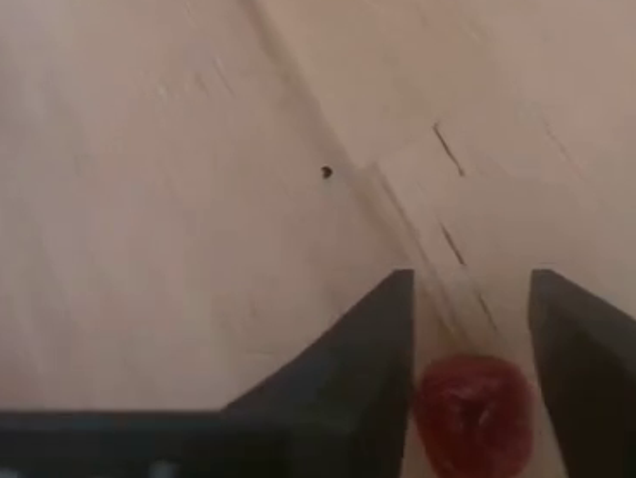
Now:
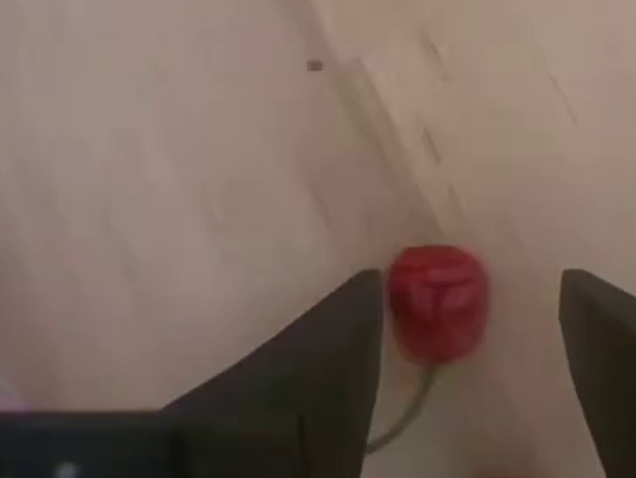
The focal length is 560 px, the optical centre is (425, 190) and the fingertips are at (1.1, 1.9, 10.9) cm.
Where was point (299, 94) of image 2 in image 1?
[313, 203]
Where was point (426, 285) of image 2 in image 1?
[459, 401]
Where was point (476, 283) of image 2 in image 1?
[513, 399]
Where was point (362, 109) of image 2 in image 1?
[379, 213]
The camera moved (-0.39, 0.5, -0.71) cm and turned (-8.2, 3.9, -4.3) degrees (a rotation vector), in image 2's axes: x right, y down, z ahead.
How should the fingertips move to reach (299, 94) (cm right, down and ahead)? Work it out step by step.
Same point in image 1: (313, 203)
Lens distortion: small
Without the rotation = (313, 203) rotated by (8.2, -3.9, 4.3) degrees = (274, 112)
Shift in x = 274 − 299 = -25 px
Pixels from centre = 274 − 425 = -151 px
Depth = (focal length × move right − pixels from centre × move ahead) ÷ shift = (560 × (-0.39) − (-151) × (-0.71)) ÷ (-25) = (-218.4 − 107.21) ÷ (-25) = -325.61 ÷ (-25) = 13.0 cm
Right of the camera = (x − centre x) × depth ÷ focal length = (299 − 425) × 13.0 ÷ 560 = -2.9 cm
Down from the camera = (y − centre y) × depth ÷ focal length = (94 − 190) × 13.0 ÷ 560 = -2.2 cm
Offset = (right, down, depth) − fingertips = (-2.9, -2.2, 13.0) − (1.1, 1.9, 10.9) = (-4.0, -4.1, 2.1) cm
Would closing now pinch that exact spot? no
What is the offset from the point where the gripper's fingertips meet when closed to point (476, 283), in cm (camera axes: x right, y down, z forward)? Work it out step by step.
Same point in image 1: (513, 399)
Lens distortion: small
Without the rotation = (513, 399) rotated by (8.2, -3.9, 4.3) degrees = (459, 315)
Shift in y = 315 − 283 = 32 px
Pixels from centre = 315 − 190 = 125 px
Depth = (focal length × move down − pixels from centre × move ahead) ÷ shift = (560 × 0.5 − 125 × (-0.71)) ÷ 32 = (280 − (-88.75)) ÷ 32 = 368.75 ÷ 32 = 11.5 cm
Right of the camera = (x − centre x) × depth ÷ focal length = (476 − 425) × 11.5 ÷ 560 = 1.0 cm
Down from the camera = (y − centre y) × depth ÷ focal length = (283 − 190) × 11.5 ÷ 560 = 1.9 cm
Offset = (right, down, depth) − fingertips = (1.0, 1.9, 11.5) − (1.1, 1.9, 10.9) = (-0.1, 0.0, 0.6) cm
Would closing now pinch that exact spot? maybe
